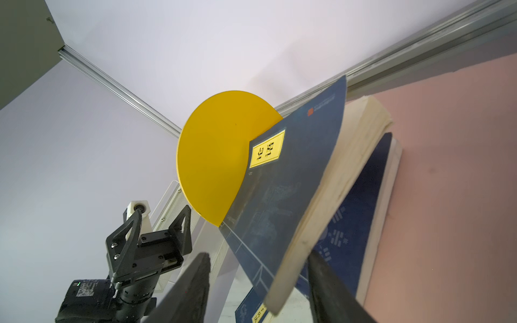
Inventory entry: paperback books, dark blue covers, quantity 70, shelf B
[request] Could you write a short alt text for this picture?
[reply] A tilted view of a gripper at a dark blue book, with a round yellow object behind it and another black robotic gripper to the left.
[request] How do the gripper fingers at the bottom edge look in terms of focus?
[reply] Dark and blurry
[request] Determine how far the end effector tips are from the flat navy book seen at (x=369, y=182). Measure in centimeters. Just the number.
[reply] 10.8
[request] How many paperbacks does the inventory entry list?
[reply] The entry lists 70 paperback books.
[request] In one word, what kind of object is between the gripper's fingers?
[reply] Book
